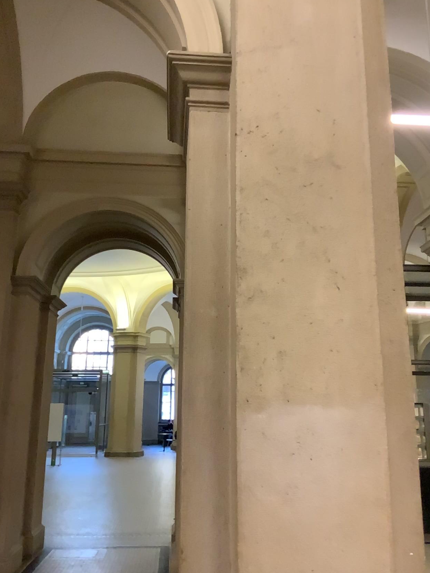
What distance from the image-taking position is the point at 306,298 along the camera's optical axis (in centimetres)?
203

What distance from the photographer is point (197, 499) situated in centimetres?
201

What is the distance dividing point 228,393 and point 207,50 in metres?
1.49

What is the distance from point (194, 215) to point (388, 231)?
834 mm

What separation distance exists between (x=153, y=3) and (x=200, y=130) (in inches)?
36.4

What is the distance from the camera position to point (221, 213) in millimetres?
2285

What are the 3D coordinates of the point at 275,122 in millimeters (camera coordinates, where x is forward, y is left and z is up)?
(2163, -238, 649)

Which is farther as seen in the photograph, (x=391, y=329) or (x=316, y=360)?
(x=391, y=329)

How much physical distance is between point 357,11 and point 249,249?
119 cm

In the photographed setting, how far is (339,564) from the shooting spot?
183cm

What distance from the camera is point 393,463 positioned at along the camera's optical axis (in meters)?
1.99

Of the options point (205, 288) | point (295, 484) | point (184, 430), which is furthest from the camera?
point (205, 288)

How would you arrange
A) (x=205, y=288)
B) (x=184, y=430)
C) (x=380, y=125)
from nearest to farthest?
1. (x=184, y=430)
2. (x=205, y=288)
3. (x=380, y=125)

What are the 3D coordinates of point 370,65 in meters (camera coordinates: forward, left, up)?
(2.32, -0.66, 0.94)

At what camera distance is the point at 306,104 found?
2200 mm

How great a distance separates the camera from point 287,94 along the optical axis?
7.21 ft

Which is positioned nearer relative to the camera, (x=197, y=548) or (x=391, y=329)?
(x=197, y=548)

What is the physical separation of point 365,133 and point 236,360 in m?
1.08

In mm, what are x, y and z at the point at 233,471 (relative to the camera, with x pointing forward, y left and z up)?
(2011, -68, -673)

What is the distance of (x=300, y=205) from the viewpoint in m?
2.11

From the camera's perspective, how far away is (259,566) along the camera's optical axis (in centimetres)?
182

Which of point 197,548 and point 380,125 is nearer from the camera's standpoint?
point 197,548

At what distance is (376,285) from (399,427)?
1.77ft
